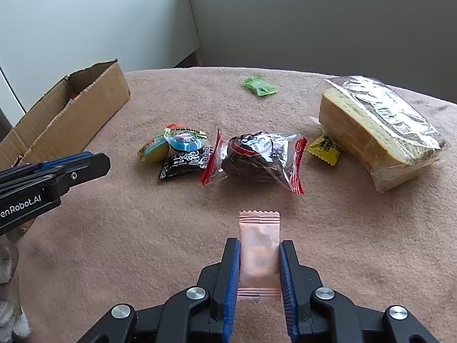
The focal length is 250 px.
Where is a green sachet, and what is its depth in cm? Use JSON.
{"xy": [258, 86], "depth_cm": 28.0}
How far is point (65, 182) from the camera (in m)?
0.121
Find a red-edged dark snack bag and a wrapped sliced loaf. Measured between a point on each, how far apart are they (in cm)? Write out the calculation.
Red-edged dark snack bag: at (255, 159), depth ≈ 17.7 cm
Wrapped sliced loaf: at (378, 127), depth ≈ 16.7 cm
Offset in the image plane ≈ 9.7 cm
Depth offset = 17.7 - 16.7 = 1.0 cm
Straight-line distance = √(offset in the image plane² + depth offset²) = √(9.7² + 1.0²) = 9.8 cm
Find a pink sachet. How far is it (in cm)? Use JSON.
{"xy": [258, 251], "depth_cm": 12.2}
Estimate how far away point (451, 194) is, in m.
0.163
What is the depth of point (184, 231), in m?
0.174
